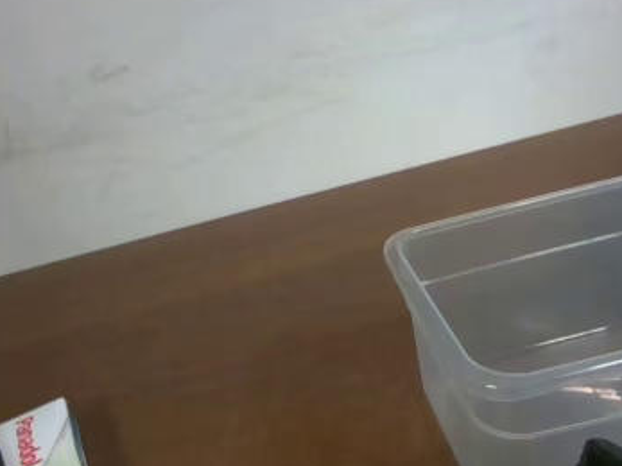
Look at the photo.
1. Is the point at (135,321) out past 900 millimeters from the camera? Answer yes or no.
no
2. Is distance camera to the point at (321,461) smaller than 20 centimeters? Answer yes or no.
no
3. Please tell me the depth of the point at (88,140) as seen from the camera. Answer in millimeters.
575 millimeters
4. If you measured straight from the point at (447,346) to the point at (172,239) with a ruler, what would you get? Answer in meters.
0.43 meters
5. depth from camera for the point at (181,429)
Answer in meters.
0.35 meters
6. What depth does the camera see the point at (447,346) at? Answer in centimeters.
23 centimeters
